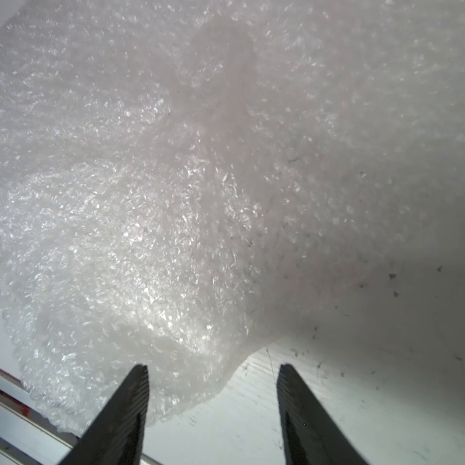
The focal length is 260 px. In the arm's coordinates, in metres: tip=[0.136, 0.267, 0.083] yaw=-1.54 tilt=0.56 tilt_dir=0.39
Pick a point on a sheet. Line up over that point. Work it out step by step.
Sheet: at (124, 200)
Going straight down, the gripper lands at: (238, 322)
Gap right in the image ≈ -0.079 m
Gap up in the image ≈ 0.074 m
Image right, in the arm's axes = (cos(yaw), sin(yaw)) = (cos(-1.54), sin(-1.54)) = (0.031, -1.000)
Image up, in the arm's axes = (-sin(yaw), cos(yaw)) = (1.000, 0.031)
Move = gap right * image right + gap up * image up = -0.079 * (0.031, -1.000) + 0.074 * (1.000, 0.031) = (0.072, 0.081) m
Goal = tip + move = (0.136, 0.267) + (0.072, 0.081) = (0.208, 0.348) m
Length of the move = sqrt(0.072^2 + 0.081^2) = 0.108 m
Lined up before moving (within 0.02 m)? 0.108 >= 0.02, so no
